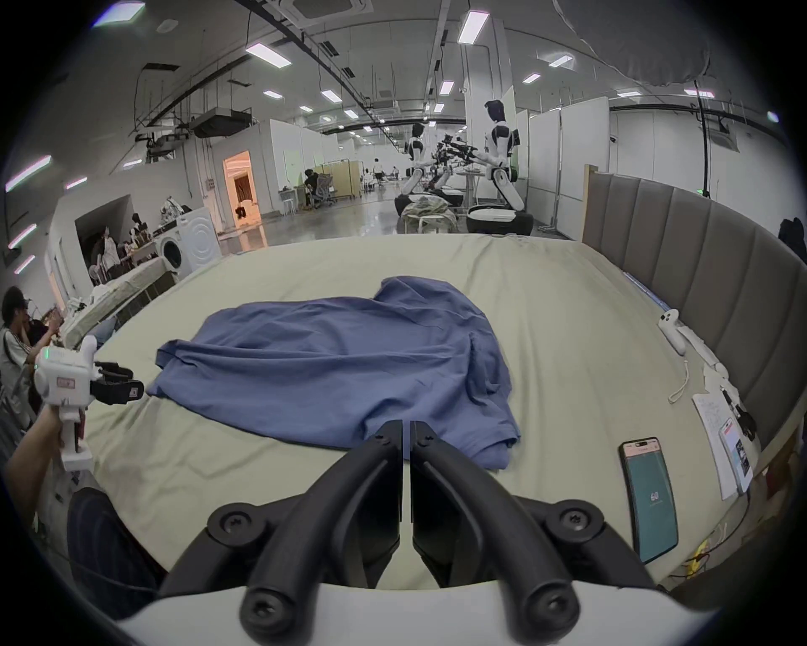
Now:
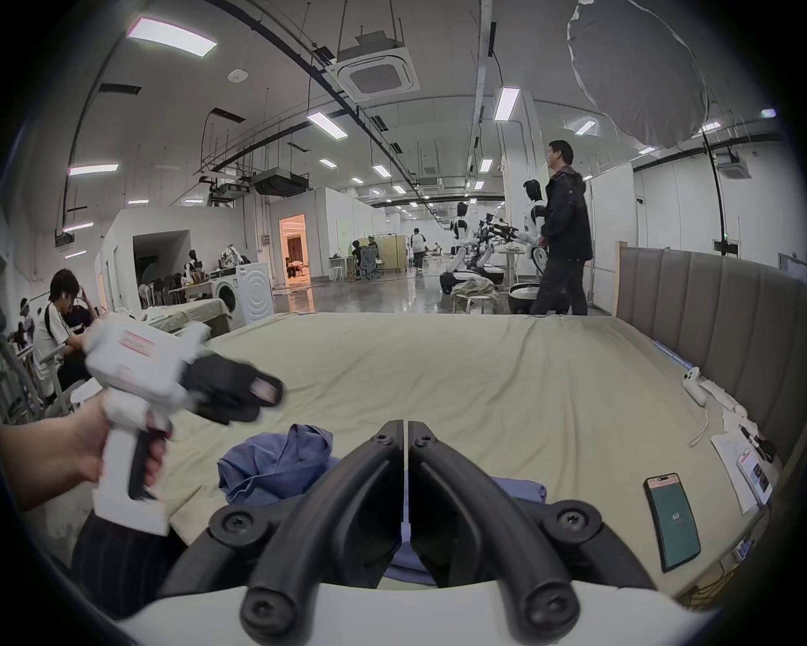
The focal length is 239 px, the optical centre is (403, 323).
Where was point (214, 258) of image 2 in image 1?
[156, 216]
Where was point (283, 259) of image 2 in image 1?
[230, 201]
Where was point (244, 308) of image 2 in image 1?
[191, 260]
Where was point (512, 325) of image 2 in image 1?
[465, 245]
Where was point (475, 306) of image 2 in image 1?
[429, 227]
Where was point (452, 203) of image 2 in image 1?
[409, 126]
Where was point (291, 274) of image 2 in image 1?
[242, 214]
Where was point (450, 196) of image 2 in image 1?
[408, 119]
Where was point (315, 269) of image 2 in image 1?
[265, 206]
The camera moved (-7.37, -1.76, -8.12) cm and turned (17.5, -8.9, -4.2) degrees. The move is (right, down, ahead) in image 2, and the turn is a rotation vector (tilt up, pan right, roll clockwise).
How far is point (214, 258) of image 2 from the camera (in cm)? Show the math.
Same point in image 1: (156, 216)
Lens distortion: too large to triangulate
Estimated depth ≈ 546.2 cm
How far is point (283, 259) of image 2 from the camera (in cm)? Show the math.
Same point in image 1: (230, 201)
Lens distortion: too large to triangulate
Estimated depth ≈ 723.9 cm
